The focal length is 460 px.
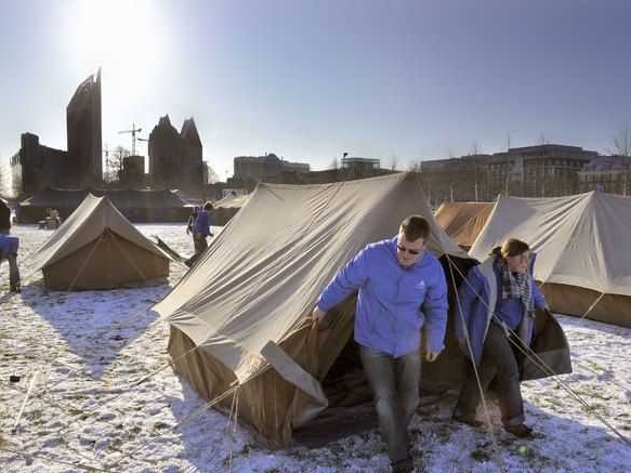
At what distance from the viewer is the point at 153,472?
358 cm

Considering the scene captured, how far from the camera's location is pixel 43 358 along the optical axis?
6057mm

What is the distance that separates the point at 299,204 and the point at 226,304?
1.79m

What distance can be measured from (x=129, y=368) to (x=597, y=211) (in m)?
8.36

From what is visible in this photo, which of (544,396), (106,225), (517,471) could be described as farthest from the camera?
(106,225)

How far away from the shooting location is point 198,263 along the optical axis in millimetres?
6758

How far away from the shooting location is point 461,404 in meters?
4.29

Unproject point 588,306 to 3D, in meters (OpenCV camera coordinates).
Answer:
(4.85, 1.25, 7.96)

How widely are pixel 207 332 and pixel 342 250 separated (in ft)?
5.36

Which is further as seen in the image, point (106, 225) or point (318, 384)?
point (106, 225)

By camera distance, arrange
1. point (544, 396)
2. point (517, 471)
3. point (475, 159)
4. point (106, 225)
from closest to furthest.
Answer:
point (517, 471) < point (544, 396) < point (106, 225) < point (475, 159)

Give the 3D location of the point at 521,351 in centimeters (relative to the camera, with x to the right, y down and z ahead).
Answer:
(195, 109, 427)

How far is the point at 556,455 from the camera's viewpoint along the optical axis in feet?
12.2

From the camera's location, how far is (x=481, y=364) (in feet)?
13.6

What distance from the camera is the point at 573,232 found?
28.0 feet

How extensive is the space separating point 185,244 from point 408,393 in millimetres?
18690

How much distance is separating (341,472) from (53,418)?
284 cm

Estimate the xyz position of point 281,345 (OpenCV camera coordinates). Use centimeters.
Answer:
(-27, 88, 371)

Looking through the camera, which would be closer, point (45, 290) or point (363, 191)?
point (363, 191)

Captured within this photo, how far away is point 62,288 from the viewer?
1015cm

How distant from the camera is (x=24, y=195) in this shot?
73.9m

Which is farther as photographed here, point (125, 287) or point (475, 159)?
point (475, 159)

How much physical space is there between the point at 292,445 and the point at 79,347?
404 centimetres
